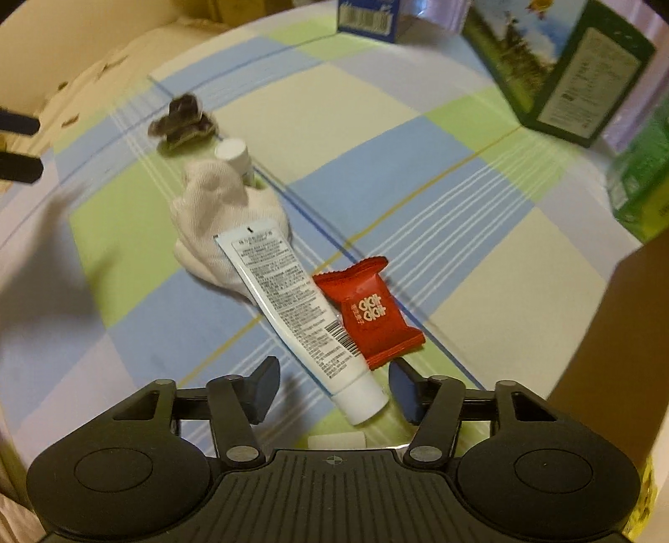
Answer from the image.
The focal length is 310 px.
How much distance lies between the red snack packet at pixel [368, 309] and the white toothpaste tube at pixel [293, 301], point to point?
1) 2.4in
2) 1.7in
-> 2) 1.7in
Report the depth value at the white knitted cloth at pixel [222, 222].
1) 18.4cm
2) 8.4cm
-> 1) 18.4cm
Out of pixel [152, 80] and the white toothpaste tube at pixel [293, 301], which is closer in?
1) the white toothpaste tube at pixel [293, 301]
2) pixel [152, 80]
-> 1) the white toothpaste tube at pixel [293, 301]
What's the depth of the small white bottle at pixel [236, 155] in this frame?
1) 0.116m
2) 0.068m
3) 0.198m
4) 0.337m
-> 3) 0.198m
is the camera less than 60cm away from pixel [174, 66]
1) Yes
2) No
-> 1) Yes
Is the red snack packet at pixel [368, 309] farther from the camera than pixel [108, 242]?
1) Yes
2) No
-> 2) No
